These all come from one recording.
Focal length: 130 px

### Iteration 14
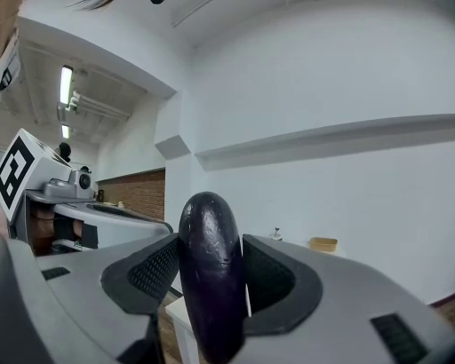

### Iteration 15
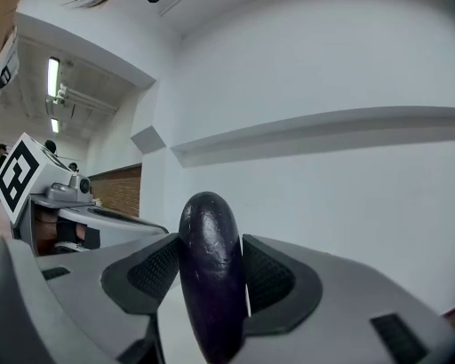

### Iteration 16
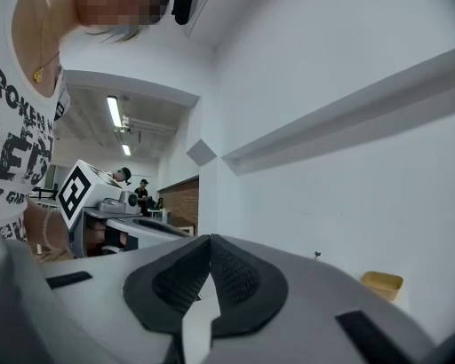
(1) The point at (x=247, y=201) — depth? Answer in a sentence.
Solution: The point at (x=247, y=201) sits about 111.7 cm away.
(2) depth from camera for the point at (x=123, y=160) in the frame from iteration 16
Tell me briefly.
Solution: Estimated at 493.1 cm.
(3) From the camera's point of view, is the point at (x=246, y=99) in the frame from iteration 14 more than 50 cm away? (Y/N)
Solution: Y
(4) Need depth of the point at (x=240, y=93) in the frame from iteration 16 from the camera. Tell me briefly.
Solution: 97.4 cm, roughly.
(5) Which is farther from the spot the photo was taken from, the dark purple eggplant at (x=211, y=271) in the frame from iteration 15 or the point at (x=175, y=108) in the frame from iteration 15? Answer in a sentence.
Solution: My answer is the point at (x=175, y=108) in the frame from iteration 15.
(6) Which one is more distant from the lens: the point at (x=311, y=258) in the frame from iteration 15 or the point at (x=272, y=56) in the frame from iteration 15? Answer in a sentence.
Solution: The point at (x=272, y=56) in the frame from iteration 15 is the more distant one.
